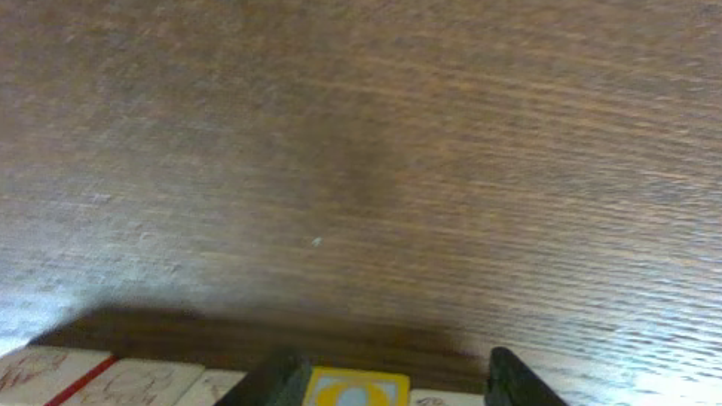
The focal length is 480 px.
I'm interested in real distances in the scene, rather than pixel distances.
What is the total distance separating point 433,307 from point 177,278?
0.252 ft

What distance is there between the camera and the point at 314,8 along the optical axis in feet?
0.427

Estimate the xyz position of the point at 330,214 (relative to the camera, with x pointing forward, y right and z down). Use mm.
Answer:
(139, -8, 3)

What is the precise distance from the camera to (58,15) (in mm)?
141

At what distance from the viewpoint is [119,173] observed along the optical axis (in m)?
0.146

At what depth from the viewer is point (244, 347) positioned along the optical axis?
14.9 centimetres

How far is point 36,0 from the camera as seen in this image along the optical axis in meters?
0.141

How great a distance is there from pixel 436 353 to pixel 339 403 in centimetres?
3.1

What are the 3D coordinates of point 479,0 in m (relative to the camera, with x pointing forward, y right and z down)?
(0.124, 0.031, -0.053)

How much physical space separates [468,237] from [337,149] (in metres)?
0.044

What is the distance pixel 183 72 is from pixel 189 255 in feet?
0.174

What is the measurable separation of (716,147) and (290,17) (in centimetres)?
11.9

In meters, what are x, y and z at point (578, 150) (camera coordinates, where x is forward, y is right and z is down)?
(0.126, 0.059, -0.014)

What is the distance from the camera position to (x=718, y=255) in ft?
0.410

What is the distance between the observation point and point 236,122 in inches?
5.45

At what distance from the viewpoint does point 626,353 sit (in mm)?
133

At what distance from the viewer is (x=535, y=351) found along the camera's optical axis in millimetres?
136

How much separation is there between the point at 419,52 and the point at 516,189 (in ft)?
0.149
